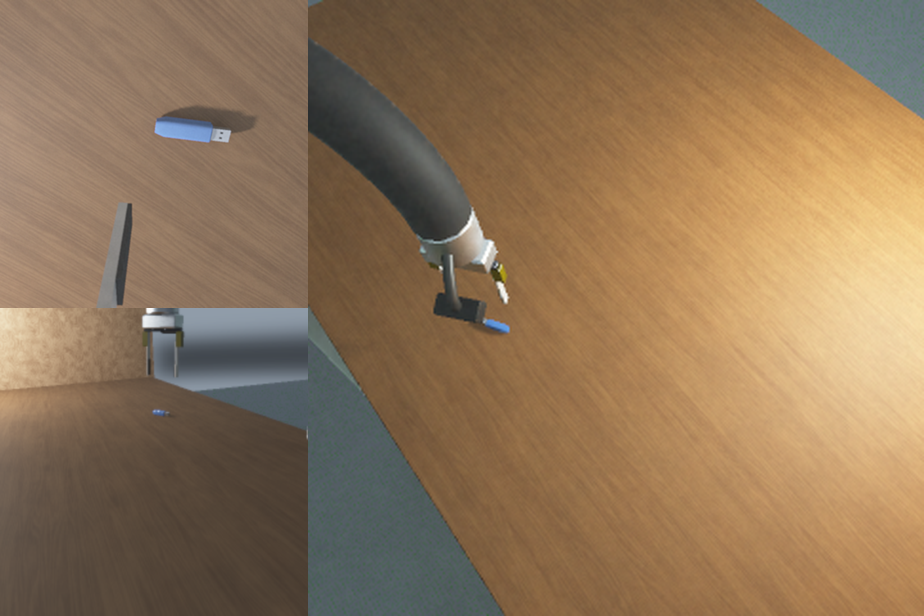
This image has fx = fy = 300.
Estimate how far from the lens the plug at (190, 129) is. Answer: Its depth is about 188 mm.
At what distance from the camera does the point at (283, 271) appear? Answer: Roughly 251 mm.
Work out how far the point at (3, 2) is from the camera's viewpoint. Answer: About 172 mm from the camera.
